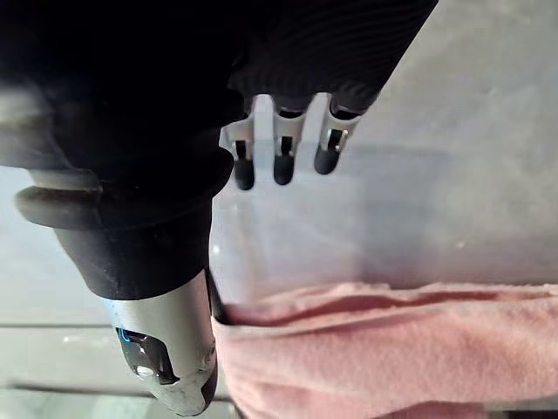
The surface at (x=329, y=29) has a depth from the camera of 6 cm.
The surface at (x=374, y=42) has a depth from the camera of 7 cm.
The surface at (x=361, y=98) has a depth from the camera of 9 cm.
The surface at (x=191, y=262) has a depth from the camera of 7 cm.
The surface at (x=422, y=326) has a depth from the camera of 28 cm.
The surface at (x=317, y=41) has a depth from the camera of 7 cm.
